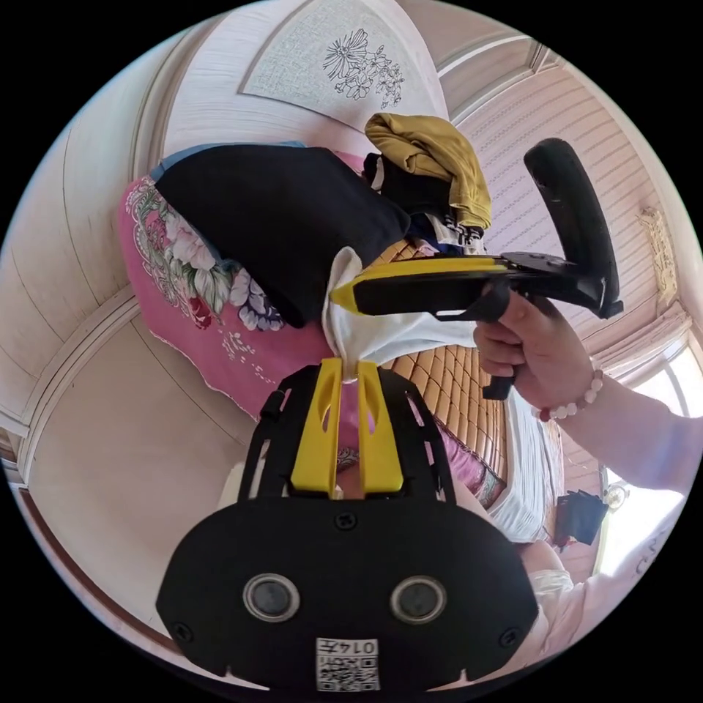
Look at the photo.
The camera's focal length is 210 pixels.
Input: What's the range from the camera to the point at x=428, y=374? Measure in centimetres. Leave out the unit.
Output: 27.4
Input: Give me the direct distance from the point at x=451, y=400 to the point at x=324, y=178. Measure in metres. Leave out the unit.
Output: 0.390
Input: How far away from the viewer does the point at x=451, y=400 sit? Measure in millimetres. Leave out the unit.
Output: 283
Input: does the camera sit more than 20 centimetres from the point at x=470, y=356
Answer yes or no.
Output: yes
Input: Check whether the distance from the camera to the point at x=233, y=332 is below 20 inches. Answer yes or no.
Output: yes
